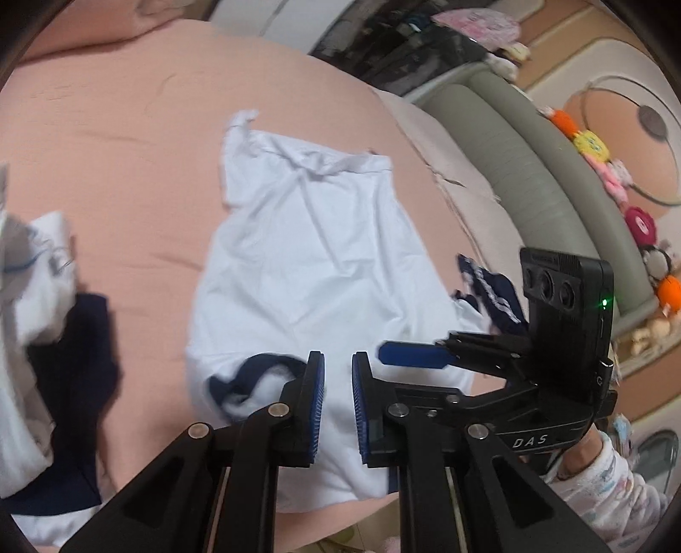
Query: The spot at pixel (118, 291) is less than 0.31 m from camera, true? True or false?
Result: true
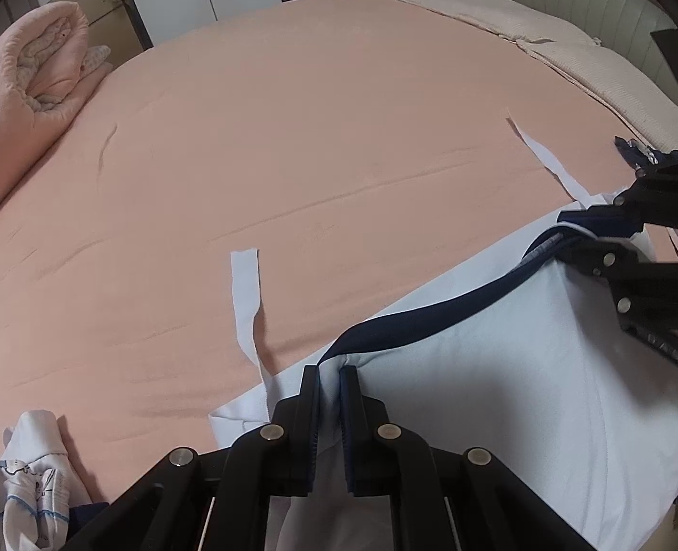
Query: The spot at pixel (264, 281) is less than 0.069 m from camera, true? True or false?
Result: false
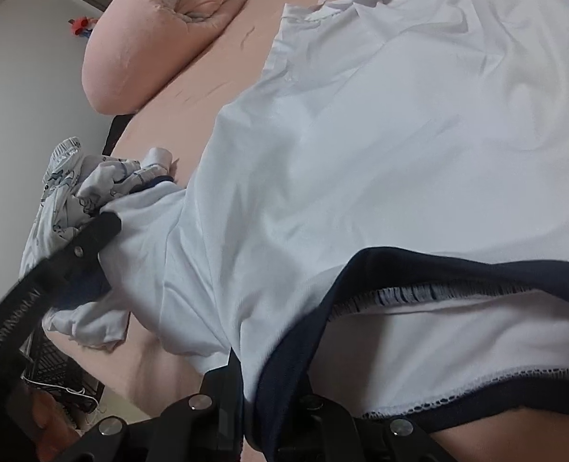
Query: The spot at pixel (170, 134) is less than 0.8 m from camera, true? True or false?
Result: true
